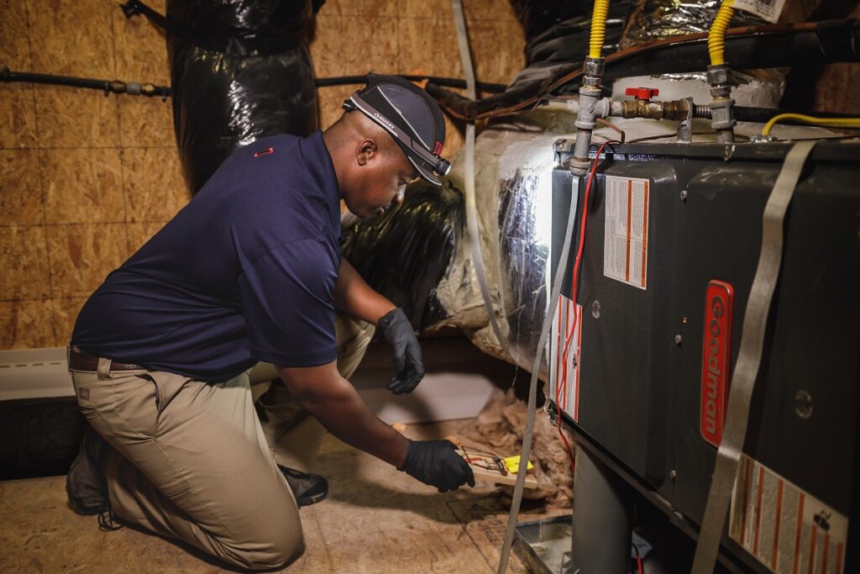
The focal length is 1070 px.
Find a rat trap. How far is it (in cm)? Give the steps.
Position in the image: (495, 466)
Edge pixels: (457, 452), (537, 483)
Size in the image = √((537 - 457)² + (483 - 452)²) = 86 px
Physical size ≈ 19.4 cm
Distance from the camera = focal length · physical size / size in the image = 1070 · 19.4 / 86 = 241.4 cm
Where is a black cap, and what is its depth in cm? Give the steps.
Position in the image: (406, 120)
Edge pixels: (367, 76), (448, 170)
Size in the image = √((448 - 367)² + (170 - 76)²) = 124 px
Physical size ≈ 25.0 cm
Distance from the camera = focal length · physical size / size in the image = 1070 · 25.0 / 124 = 215.7 cm
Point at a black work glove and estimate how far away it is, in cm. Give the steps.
Position in the image: (402, 351)
Edge pixels: (394, 309), (410, 392)
Size in the image = √((410 - 394)² + (392 - 309)²) = 85 px
Physical size ≈ 19.2 cm
Distance from the camera = focal length · physical size / size in the image = 1070 · 19.2 / 85 = 241.7 cm
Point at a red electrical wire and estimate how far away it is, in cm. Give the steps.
Position in the image: (574, 292)
Edge pixels: (571, 471), (602, 143)
Size in the image = √((602 - 571)² + (471 - 143)²) = 329 px
Physical size ≈ 62.8 cm
Distance from the camera = focal length · physical size / size in the image = 1070 · 62.8 / 329 = 204.2 cm
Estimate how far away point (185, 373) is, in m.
2.342
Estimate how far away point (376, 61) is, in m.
3.094
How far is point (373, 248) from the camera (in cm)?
268.8
